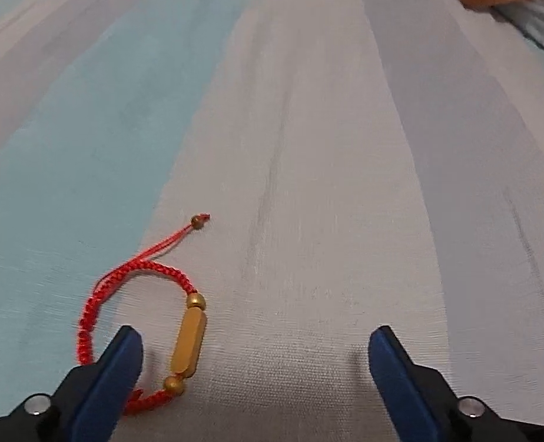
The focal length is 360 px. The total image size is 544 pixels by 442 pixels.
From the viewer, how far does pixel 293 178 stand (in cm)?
20.4

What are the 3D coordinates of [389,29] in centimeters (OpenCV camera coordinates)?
(13.7, -22.3, 36.5)

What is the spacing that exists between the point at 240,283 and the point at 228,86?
16.6cm

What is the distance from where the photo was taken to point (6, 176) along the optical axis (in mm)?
197

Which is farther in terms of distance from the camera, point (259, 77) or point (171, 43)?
point (171, 43)

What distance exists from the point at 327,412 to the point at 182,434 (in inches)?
2.24

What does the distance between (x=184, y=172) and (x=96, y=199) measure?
53 mm

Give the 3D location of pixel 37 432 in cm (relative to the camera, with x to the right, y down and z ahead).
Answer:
(-5.0, 4.5, 5.6)

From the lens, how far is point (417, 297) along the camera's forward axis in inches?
6.34

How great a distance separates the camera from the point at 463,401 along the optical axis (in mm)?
71

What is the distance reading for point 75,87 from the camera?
0.854 feet

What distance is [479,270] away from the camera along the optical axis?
0.565 ft

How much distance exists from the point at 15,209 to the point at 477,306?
0.868 ft

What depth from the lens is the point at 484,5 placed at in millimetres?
464

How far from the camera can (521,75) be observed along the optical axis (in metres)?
0.353

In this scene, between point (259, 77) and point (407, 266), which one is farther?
point (259, 77)

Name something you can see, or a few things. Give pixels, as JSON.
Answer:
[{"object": "red cord bracelet", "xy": [144, 334]}]
